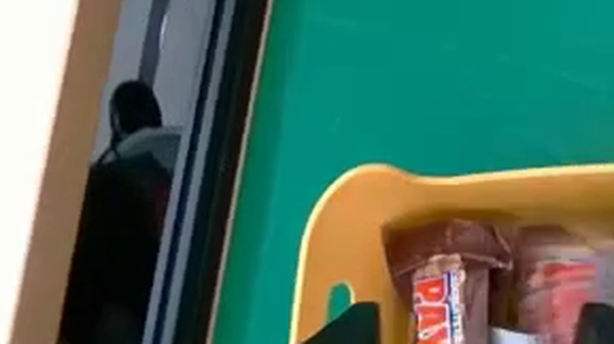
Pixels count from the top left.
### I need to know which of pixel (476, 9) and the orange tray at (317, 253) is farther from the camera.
Pixel (476, 9)

